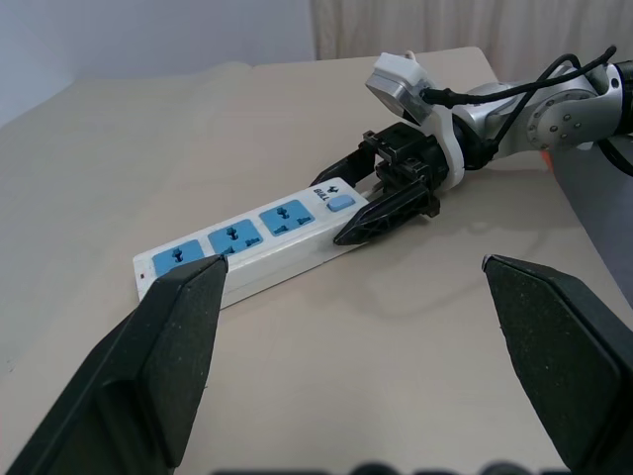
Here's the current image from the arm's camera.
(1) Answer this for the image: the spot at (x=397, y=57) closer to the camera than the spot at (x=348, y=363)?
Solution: no
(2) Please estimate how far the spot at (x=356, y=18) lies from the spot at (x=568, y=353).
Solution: approximately 49.4 inches
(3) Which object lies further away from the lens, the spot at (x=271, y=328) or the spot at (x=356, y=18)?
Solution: the spot at (x=356, y=18)
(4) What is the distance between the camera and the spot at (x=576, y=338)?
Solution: approximately 2.6 inches
